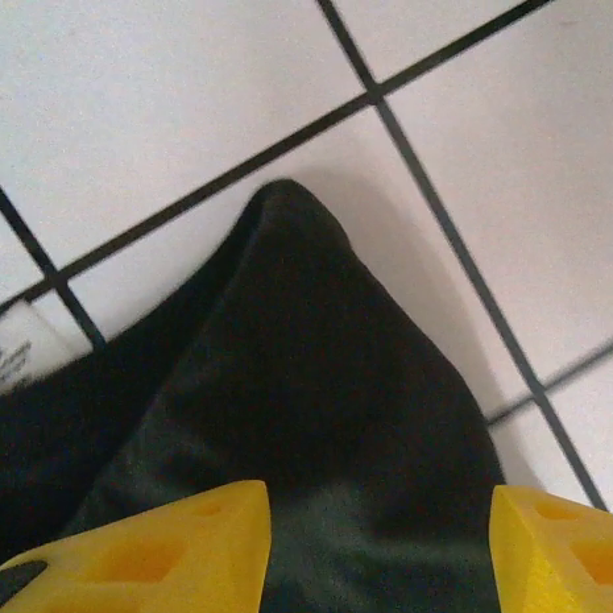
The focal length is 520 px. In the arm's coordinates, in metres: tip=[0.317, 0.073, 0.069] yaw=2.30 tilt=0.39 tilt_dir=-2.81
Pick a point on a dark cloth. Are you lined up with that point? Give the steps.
Dark cloth: at (282, 372)
Spot straight below the gripper: (349, 424)
Offset right in the image ≈ -0.018 m
Offset up in the image ≈ 0.015 m
Image right, in the arm's axes = (cos(yaw), sin(yaw)) = (cos(2.30), sin(2.30)) = (-0.666, 0.746)
Image up, in the arm's axes = (-sin(yaw), cos(yaw)) = (-0.746, -0.666)
Move = offset right × image right + offset up × image up = -0.018 × (-0.666, 0.746) + 0.015 × (-0.746, -0.666) = (0.001, -0.023) m
Goal = tip + move = (0.317, 0.073) + (0.001, -0.023) = (0.318, 0.050) m
Distance to move = √(0.001² + (-0.023)²) = 0.023 m
Lined up (within 0.02 m)? 0.023 ≥ 0.02, so no
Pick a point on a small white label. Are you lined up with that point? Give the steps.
Small white label: at (19, 350)
Spot straight below the gripper: (349, 424)
Offset right in the image ≈ -0.090 m
Offset up in the image ≈ 0.021 m
Image right, in the arm's axes = (cos(yaw), sin(yaw)) = (cos(2.30), sin(2.30)) = (-0.666, 0.746)
Image up, in the arm's axes = (-sin(yaw), cos(yaw)) = (-0.746, -0.666)
Move = offset right × image right + offset up × image up = -0.090 × (-0.666, 0.746) + 0.021 × (-0.746, -0.666) = (0.044, -0.081) m
Goal = tip + move = (0.317, 0.073) + (0.044, -0.081) = (0.361, -0.008) m
Distance to move = √(0.044² + (-0.081)²) = 0.092 m
Lined up (within 0.02 m)? 0.092 ≥ 0.02, so no
